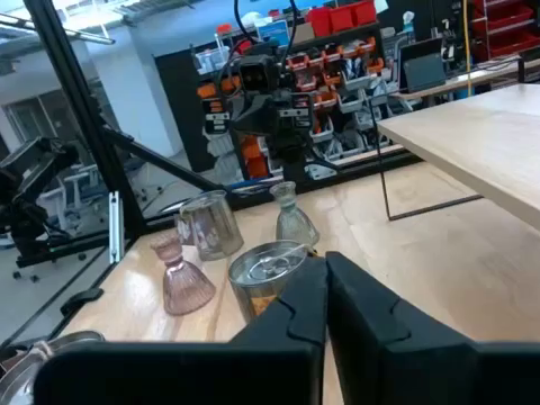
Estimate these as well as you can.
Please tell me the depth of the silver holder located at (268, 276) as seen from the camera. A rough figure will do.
About 0.31m.
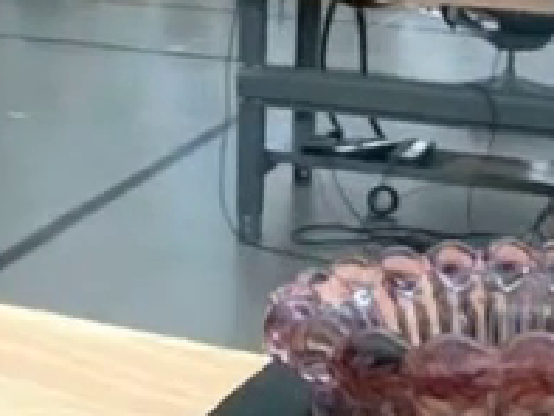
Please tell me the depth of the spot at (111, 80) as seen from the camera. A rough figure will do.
About 4.51m.
